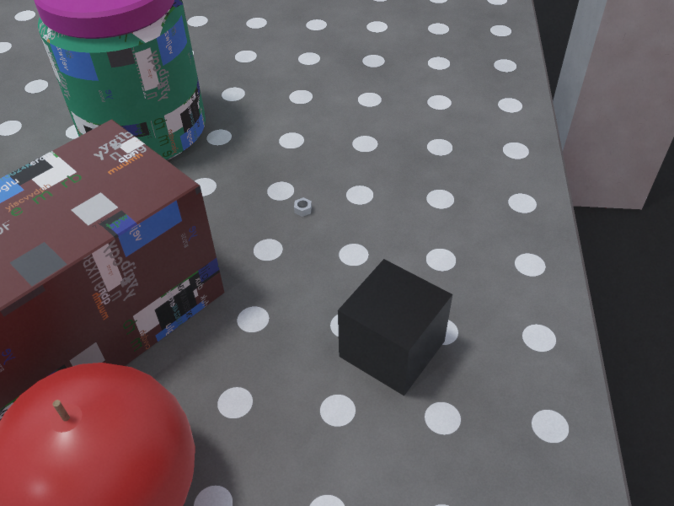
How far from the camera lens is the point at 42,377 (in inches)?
11.50

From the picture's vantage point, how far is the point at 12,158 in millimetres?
436

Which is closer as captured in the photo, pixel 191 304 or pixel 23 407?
pixel 23 407

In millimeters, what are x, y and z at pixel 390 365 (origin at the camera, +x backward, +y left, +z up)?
(-306, -24, -50)

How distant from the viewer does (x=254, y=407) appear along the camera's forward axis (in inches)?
12.37

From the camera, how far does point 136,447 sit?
0.236 m

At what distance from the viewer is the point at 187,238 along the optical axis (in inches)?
12.36

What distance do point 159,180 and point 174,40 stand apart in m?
0.118

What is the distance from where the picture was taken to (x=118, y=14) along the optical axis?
352 millimetres

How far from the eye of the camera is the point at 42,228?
28.5 cm

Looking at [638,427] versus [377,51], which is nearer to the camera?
[377,51]

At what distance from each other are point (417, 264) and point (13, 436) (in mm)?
213

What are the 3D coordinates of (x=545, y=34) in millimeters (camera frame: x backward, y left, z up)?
(-2175, -664, 696)

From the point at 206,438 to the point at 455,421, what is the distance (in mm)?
112

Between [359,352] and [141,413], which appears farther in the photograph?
[359,352]

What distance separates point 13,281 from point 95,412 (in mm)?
68

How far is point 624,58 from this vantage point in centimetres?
134.8
